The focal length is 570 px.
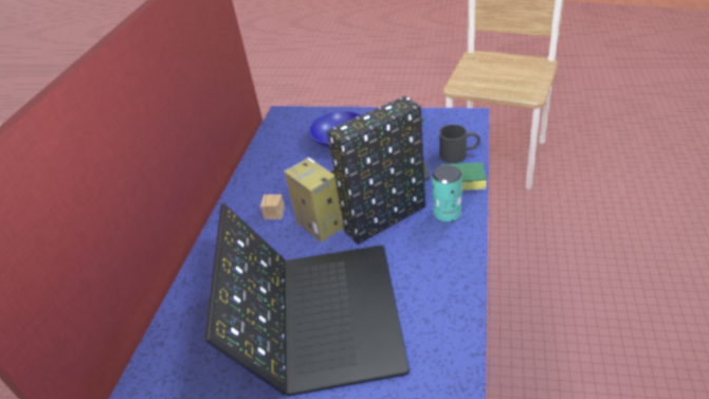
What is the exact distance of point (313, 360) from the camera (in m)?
1.06

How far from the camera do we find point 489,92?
7.940 feet

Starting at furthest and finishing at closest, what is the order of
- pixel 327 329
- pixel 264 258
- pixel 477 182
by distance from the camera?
pixel 477 182, pixel 264 258, pixel 327 329

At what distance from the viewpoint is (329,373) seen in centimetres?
104.1

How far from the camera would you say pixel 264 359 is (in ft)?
3.31

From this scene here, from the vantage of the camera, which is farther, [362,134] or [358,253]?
[358,253]

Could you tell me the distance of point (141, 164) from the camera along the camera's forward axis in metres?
1.23

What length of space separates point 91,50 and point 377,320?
73.0 centimetres

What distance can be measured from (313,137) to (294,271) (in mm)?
486

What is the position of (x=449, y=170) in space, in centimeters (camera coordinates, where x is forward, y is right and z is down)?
(127.2, 21.2, -6.4)

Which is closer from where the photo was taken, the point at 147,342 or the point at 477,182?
the point at 147,342

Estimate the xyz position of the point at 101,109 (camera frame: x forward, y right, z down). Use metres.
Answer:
(1.098, -0.466, -0.166)

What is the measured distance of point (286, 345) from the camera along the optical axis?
109.8cm

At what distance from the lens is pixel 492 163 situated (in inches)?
109.78

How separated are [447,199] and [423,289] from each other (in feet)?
0.72

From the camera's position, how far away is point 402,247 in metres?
1.28

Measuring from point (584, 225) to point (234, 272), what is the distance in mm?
1788
